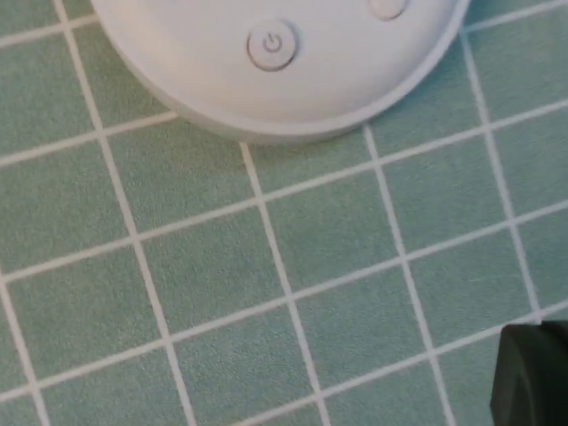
Question: Checking: how far is the round power button near <273, 44> from my camera right now in inches?
Answer: 7.4 inches

Question: Out of the surface at <292, 248> and the surface at <355, 22>, which is closer in?
Answer: The surface at <355, 22>

Question: So how far away from us is the surface at <396, 321> in this picture in inches?
Answer: 9.1 inches

Question: From where the camera is, is the surface at <465, 38> the more distant one compared to the surface at <154, 19>? Answer yes or no.
Answer: Yes

Question: Please report the distance between the lens and the surface at <127, 107>. Answer in inches.
Answer: 8.5 inches

Question: Could you estimate how far the surface at <365, 151> is from the camera in inches?
Answer: 8.9 inches

Question: How far does the round power button near <273, 44> sit from the surface at <365, 151> in inches?
Answer: 2.3 inches

